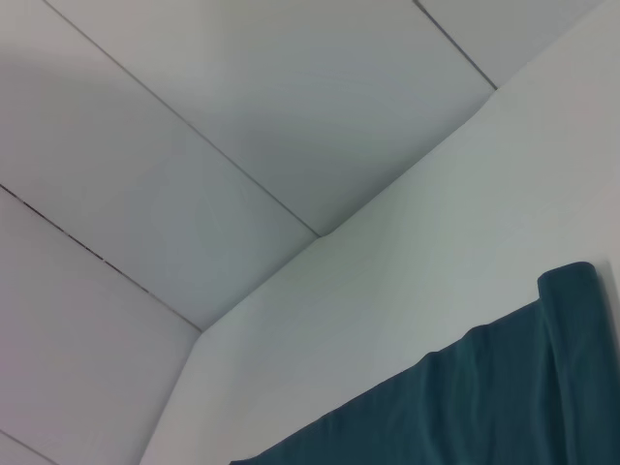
(1) I'd like the distance from the camera to the wall at x=341, y=300. Roughly is fine.
Solution: Close to 81 centimetres.
(2) Range to point x=143, y=108? Roughly is fine.
Solution: I'd say 99 centimetres.
(3) In this picture, how far from the camera is the shirt at x=465, y=408? Roughly is fine.
Solution: It's 47 centimetres away.
(4) Between point x=498, y=408 and point x=548, y=130, which is at greater depth?
Solution: Point x=548, y=130 lies farther out.
(5) the depth at point x=200, y=349? Roughly is fine.
Solution: It's 122 centimetres away.
(6) How far does the shirt at x=465, y=408 sit from point x=548, y=130? Roughly is fine.
Solution: 35 centimetres
(7) Between point x=73, y=384 and point x=481, y=306, which is nearer the lens?
Solution: Point x=481, y=306 is closer to the camera.
